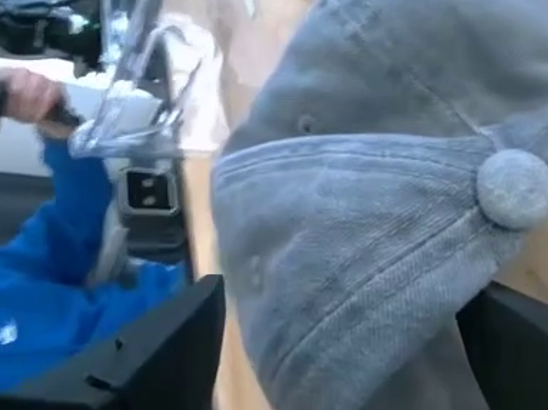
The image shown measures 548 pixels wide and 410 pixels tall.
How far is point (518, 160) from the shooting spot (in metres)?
0.10

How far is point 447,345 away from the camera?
0.11 meters

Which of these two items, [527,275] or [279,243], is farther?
[527,275]

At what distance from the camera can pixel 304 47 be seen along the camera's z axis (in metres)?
0.12

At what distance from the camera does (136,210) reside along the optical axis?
1.274 ft

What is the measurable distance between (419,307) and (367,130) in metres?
0.05

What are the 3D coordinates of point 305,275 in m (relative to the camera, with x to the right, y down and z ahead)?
(0.007, 0.016, 0.103)

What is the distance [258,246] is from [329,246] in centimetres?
2.1

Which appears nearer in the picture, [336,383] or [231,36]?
[336,383]

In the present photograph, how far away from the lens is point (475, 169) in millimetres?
98

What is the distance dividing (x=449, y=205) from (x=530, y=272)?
0.239ft

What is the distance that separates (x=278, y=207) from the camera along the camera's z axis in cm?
11.2

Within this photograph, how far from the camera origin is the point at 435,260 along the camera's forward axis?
95 mm

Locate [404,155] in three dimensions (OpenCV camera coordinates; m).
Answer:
(0.029, -0.011, 0.102)

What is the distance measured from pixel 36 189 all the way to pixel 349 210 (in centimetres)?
223.8

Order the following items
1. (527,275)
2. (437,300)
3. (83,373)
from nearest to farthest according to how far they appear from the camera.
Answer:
(83,373) → (437,300) → (527,275)

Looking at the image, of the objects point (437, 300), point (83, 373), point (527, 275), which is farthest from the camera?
point (527, 275)

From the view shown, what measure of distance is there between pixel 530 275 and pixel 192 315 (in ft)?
0.39

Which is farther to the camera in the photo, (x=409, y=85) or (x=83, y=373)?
(x=409, y=85)

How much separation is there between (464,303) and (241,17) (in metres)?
0.32

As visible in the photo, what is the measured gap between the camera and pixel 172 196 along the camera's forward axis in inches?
16.06

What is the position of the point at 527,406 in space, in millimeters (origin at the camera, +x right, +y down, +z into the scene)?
(44, 35, 76)

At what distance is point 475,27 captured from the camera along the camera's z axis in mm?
108
